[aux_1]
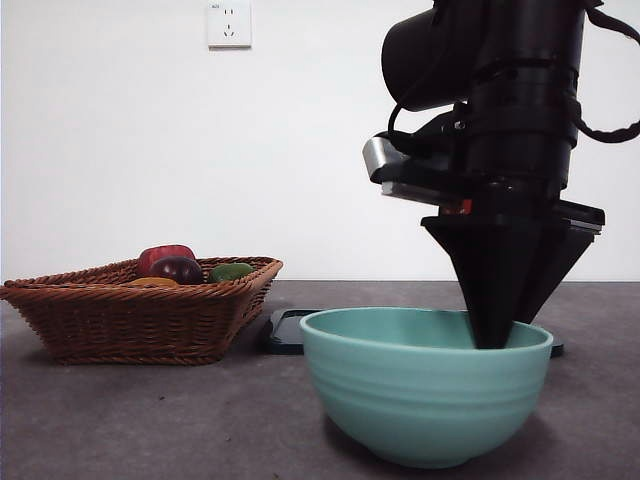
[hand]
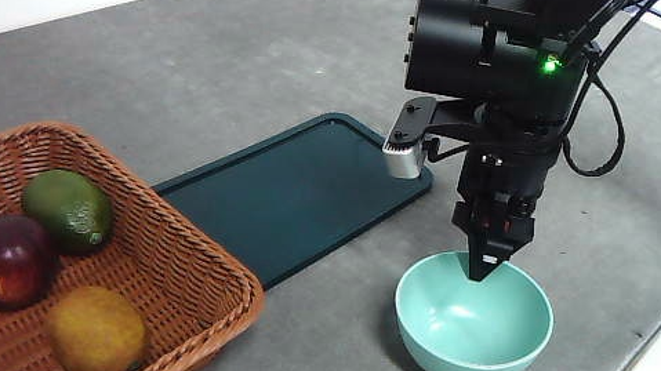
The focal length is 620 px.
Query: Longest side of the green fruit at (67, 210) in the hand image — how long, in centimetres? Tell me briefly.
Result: About 7.4 cm.
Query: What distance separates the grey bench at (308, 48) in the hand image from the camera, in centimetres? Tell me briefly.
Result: Approximately 82.4 cm.
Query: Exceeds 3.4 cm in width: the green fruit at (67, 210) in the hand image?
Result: Yes.
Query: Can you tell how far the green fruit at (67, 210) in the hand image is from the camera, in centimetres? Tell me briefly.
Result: Around 48.1 cm.
